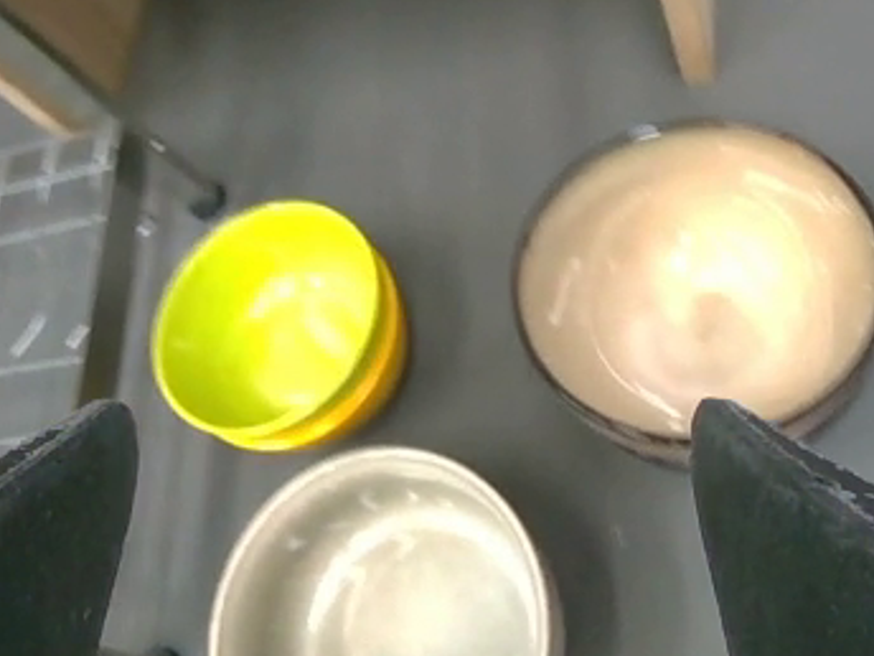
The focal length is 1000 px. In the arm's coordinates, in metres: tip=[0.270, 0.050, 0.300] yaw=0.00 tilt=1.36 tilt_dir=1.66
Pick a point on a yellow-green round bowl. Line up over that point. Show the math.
Yellow-green round bowl: pixel (372, 390)
Going straight down, the gripper lands at: (691, 653)
Offset right in the image ~ -0.120 m
Offset up in the image ~ 0.110 m
Image right, in the arm's axes = (cos(yaw), sin(yaw)) = (cos(0.00), sin(0.00)) = (1.000, 0.000)
Image up, in the arm's axes = (-sin(yaw), cos(yaw)) = (0.000, 1.000)
Move = offset right * image right + offset up * image up = -0.120 * (1.000, 0.000) + 0.110 * (0.000, 1.000) = (-0.120, 0.110) m
Goal = tip + move = (0.270, 0.050) + (-0.120, 0.110) = (0.150, 0.160) m
Length of the move = sqrt((-0.120)**2 + 0.110**2) = 0.163 m
Already lined up (within 0.02 m)? 0.163 >= 0.02, so no
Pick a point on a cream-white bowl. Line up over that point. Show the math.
Cream-white bowl: pixel (382, 614)
Going straight down, the gripper lands at: (691, 653)
Offset right in the image ~ -0.131 m
Offset up in the image ~ 0.021 m
Image right, in the arm's axes = (cos(yaw), sin(yaw)) = (cos(0.00), sin(0.00)) = (1.000, 0.000)
Image up, in the arm's axes = (-sin(yaw), cos(yaw)) = (0.000, 1.000)
Move = offset right * image right + offset up * image up = -0.131 * (1.000, 0.000) + 0.021 * (0.000, 1.000) = (-0.131, 0.021) m
Goal = tip + move = (0.270, 0.050) + (-0.131, 0.021) = (0.139, 0.071) m
Length of the move = sqrt((-0.131)**2 + 0.021**2) = 0.133 m
Already lined up (within 0.02 m)? 0.133 >= 0.02, so no
